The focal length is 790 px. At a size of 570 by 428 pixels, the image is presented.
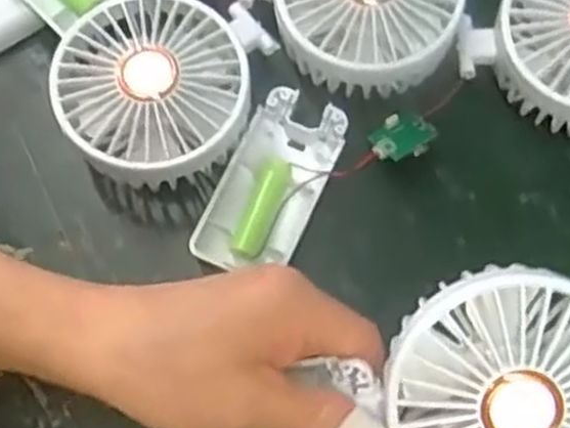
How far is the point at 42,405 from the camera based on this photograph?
1.163 ft

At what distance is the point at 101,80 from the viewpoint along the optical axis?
36.2 centimetres

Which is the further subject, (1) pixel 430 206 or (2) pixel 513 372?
(1) pixel 430 206

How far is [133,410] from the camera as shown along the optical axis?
0.843ft

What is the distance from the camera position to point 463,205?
0.390 metres

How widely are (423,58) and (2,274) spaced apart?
0.206 m

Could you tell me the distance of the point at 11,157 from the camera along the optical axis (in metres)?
0.382

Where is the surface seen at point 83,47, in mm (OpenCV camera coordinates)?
(-91, -74, 369)

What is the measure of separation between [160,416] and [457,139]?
212 mm

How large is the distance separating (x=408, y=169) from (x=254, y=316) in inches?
6.38

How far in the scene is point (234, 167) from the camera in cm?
38.1

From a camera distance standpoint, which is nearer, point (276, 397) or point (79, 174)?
point (276, 397)

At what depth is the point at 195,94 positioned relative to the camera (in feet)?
1.181

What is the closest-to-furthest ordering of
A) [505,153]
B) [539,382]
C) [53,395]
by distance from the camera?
1. [539,382]
2. [53,395]
3. [505,153]

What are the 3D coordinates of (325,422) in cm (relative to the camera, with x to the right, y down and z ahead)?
(1.4, 6.9, 26.0)

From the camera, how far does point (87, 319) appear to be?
25.9cm

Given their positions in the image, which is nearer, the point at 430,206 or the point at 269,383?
the point at 269,383

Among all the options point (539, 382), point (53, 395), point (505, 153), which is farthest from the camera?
point (505, 153)

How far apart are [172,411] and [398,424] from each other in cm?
7.5

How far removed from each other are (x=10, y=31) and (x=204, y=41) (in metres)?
0.110

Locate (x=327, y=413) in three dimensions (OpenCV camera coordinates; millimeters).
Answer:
(14, 66, 261)

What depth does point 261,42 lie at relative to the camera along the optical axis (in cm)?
38.5

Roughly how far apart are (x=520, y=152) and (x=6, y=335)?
25.5 centimetres
